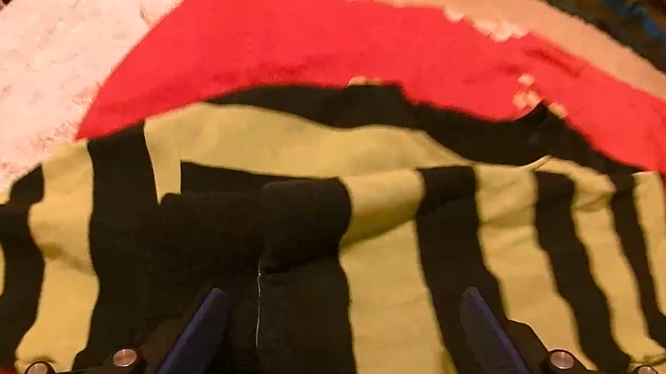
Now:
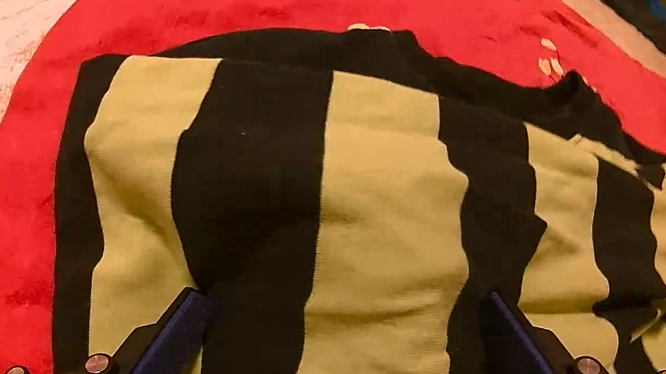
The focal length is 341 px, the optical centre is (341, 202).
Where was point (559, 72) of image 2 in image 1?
[533, 104]
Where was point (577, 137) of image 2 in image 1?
[544, 159]
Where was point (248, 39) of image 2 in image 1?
[271, 94]
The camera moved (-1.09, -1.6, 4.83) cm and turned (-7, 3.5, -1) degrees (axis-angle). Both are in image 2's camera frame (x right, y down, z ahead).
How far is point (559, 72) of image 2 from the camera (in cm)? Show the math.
Same point in image 1: (533, 104)
Lens distortion: too large to triangulate
Depth ≈ 22.5 cm
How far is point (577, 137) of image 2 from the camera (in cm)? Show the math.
Same point in image 1: (544, 159)
Lens distortion: too large to triangulate
Depth ≈ 18.1 cm
